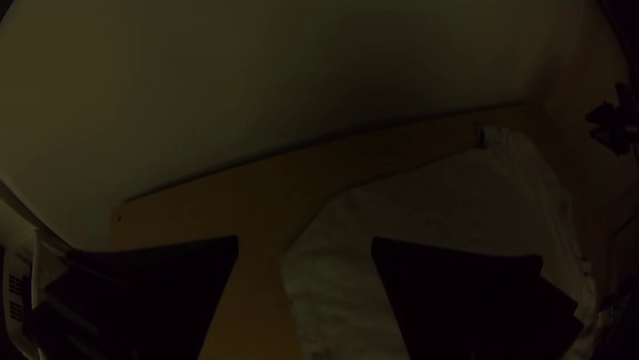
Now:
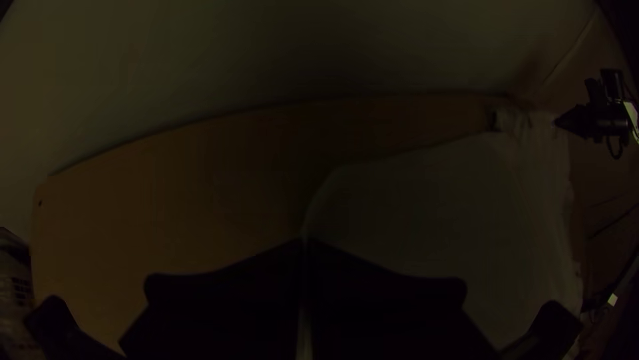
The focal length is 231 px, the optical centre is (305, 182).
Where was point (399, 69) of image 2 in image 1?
[382, 111]
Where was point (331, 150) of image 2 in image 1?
[326, 181]
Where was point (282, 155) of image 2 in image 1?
[294, 187]
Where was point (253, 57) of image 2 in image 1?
[269, 124]
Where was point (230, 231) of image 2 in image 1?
[260, 234]
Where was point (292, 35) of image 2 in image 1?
[292, 107]
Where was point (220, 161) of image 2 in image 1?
[254, 192]
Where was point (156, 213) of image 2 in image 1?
[213, 226]
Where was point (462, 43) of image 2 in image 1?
[435, 75]
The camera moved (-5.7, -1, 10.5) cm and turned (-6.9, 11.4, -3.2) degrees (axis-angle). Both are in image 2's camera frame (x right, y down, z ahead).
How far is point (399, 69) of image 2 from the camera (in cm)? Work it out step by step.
Same point in image 1: (382, 111)
Lens distortion: too large to triangulate
Depth ≈ 25.5 cm
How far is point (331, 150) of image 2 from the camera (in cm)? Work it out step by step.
Same point in image 1: (326, 181)
Lens distortion: small
With the camera's turn undone = (326, 181) rotated by (6.9, -11.4, 3.2) degrees = (281, 153)
Parallax in x = 281 - 331 = -50 px
Pixels from centre = 281 - 305 = -24 px
Depth = (focal length × move right - pixels from centre × move ahead) / parallax = (231 × (-5.7) - (-24) × 10.5) / (-50) = (-1316.7 - (-252)) / (-50) = -1064.7 / (-50) = 21.3 cm
